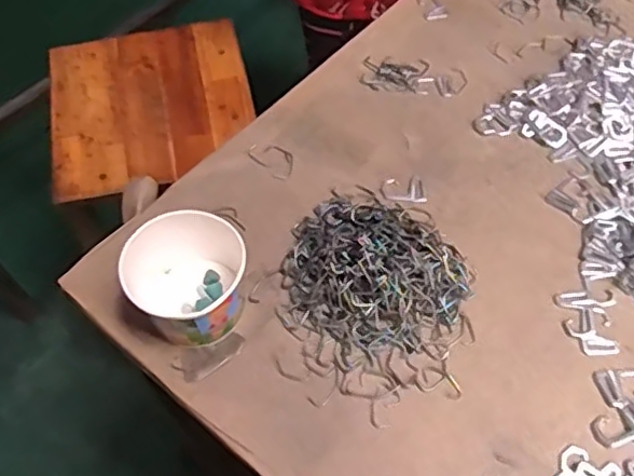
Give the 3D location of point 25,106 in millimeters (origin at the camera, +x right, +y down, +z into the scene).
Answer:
(-615, -277, 1361)

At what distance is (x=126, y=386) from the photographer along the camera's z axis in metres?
1.300

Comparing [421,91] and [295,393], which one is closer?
[295,393]

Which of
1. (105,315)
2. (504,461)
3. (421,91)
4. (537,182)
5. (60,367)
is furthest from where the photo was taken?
(60,367)

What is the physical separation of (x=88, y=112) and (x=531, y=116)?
0.604 metres

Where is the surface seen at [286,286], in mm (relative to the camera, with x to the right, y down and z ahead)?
(-27, 42, 558)

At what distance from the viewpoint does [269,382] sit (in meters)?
0.511

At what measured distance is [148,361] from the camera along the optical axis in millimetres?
525

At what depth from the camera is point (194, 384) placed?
51.2 cm

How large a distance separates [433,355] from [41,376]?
1105 mm

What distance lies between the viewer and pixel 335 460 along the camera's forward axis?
0.485 metres

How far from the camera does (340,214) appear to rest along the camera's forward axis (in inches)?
23.11

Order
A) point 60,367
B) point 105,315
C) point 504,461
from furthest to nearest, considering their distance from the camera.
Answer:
point 60,367 > point 105,315 > point 504,461

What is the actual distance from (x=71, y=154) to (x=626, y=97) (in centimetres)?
68.3

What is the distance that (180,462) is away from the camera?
131.1cm

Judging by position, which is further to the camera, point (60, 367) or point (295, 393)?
point (60, 367)

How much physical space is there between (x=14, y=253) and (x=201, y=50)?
2.723ft

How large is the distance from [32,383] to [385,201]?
1.071m

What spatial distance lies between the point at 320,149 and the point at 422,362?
0.239 meters

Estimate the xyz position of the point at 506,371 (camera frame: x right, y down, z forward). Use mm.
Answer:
(152, 107, 516)

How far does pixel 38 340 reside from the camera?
1.479 m

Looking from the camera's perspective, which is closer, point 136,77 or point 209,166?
point 209,166

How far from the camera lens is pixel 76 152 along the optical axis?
872mm
